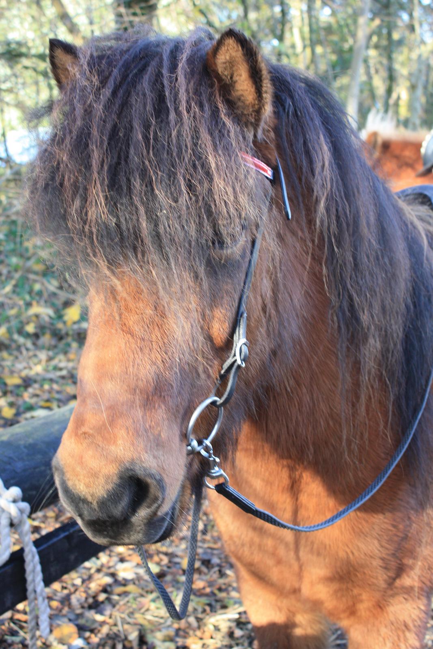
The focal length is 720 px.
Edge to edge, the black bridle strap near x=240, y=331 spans 0.015 m.
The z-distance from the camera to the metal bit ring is 0.844 m.
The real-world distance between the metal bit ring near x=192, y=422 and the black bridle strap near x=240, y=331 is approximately 0.125 m.
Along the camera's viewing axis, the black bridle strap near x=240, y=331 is 0.876 m out.
